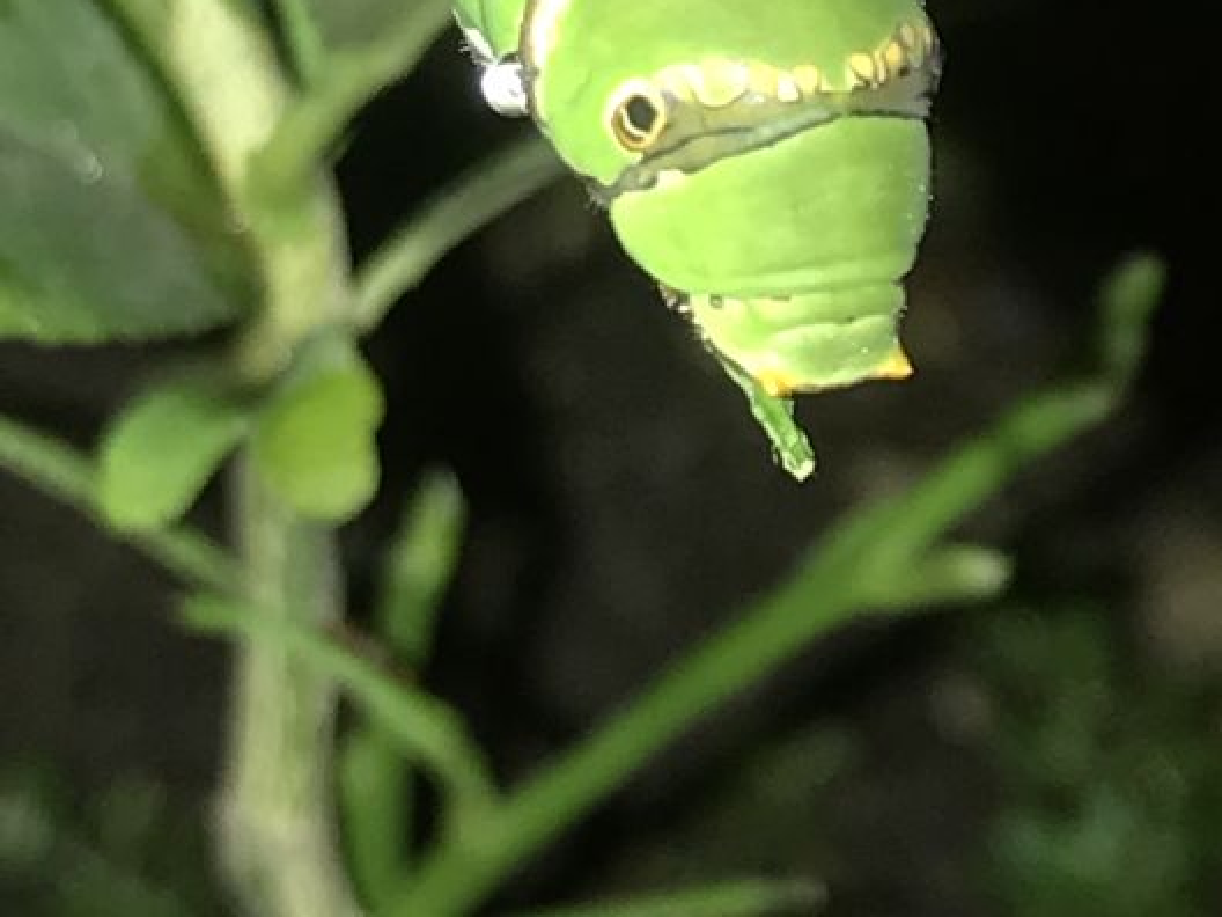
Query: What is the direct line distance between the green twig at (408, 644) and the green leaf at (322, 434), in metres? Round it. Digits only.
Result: 0.03
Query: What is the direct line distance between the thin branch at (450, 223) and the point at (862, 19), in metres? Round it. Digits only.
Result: 0.05
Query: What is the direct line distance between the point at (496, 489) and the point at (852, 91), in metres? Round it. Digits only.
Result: 0.13
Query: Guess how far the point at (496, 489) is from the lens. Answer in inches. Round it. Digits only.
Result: 9
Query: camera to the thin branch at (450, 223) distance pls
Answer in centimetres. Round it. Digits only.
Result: 15
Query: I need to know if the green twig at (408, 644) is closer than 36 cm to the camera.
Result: yes
